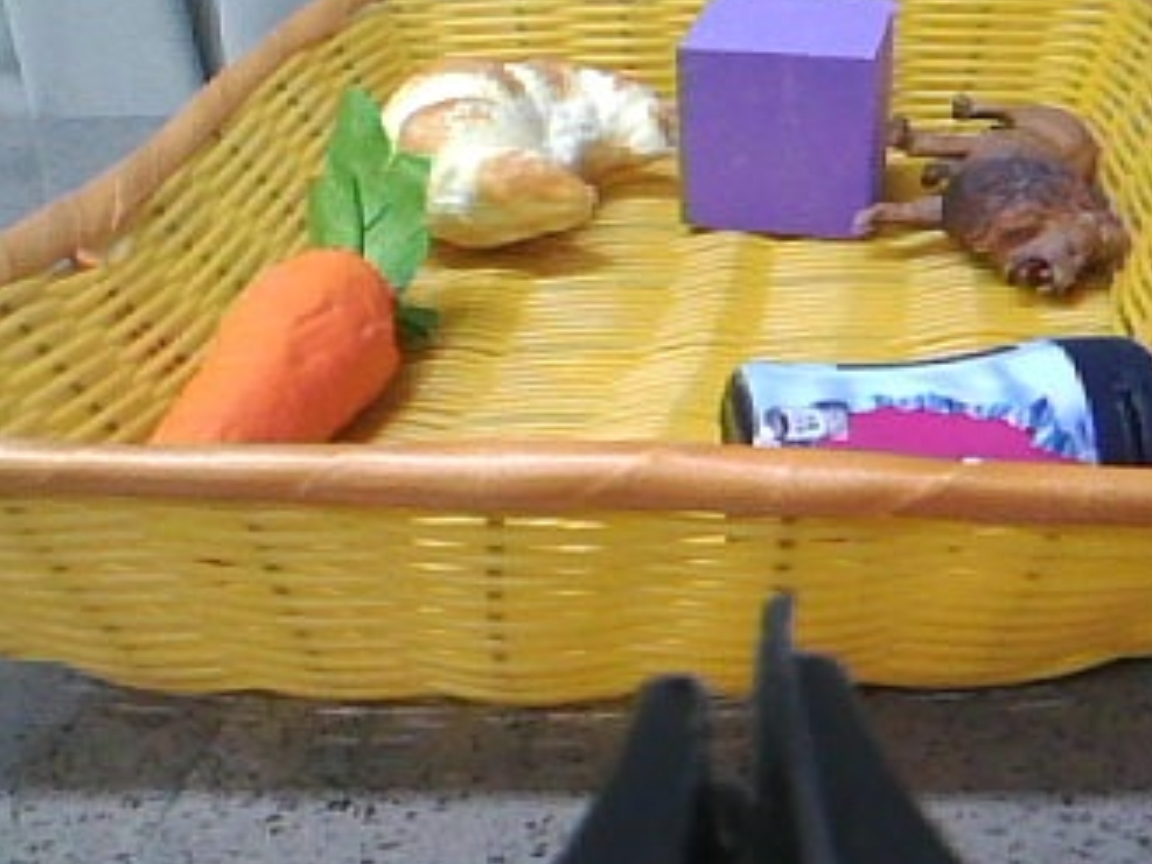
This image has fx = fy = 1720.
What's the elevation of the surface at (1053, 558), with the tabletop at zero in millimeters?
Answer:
It's 45 mm up.
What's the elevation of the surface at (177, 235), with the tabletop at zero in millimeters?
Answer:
It's 45 mm up.
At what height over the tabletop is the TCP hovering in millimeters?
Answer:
I'd estimate 103 mm.
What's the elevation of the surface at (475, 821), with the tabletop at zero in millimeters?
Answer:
Its height is 0 mm.
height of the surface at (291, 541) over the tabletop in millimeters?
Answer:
It's 51 mm up.
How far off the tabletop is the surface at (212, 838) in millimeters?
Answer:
It's 0 mm up.
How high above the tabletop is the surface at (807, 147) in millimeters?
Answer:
It's 43 mm up.
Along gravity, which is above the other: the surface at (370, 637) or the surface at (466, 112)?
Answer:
It's the surface at (466, 112).
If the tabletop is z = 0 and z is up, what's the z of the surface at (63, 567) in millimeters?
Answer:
It's 44 mm up.
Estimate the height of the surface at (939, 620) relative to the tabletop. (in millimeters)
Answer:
It's 29 mm up.
